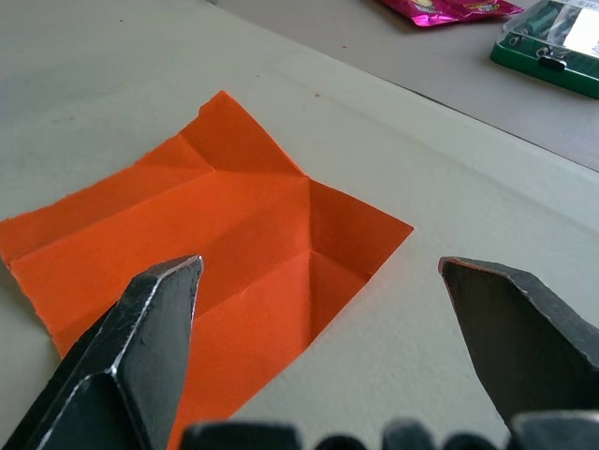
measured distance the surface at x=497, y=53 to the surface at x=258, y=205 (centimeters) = 26
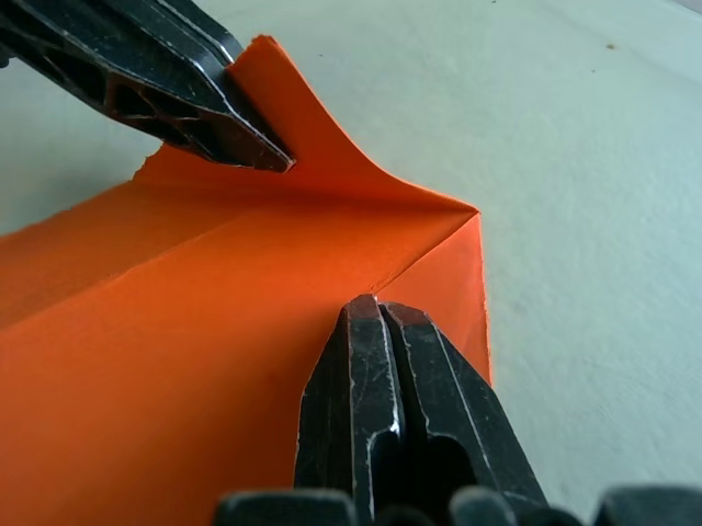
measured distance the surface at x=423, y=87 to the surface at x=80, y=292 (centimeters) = 14
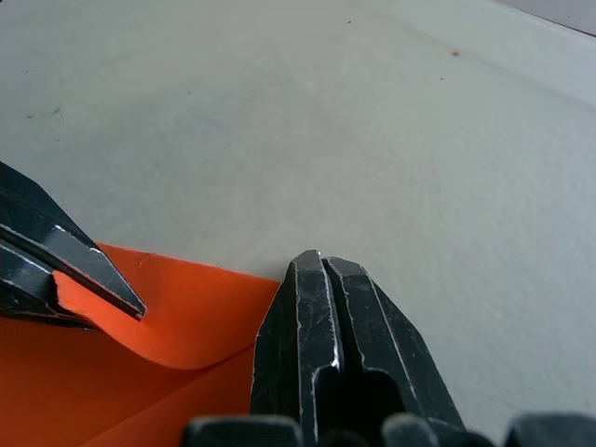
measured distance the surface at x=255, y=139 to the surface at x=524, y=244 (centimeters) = 10
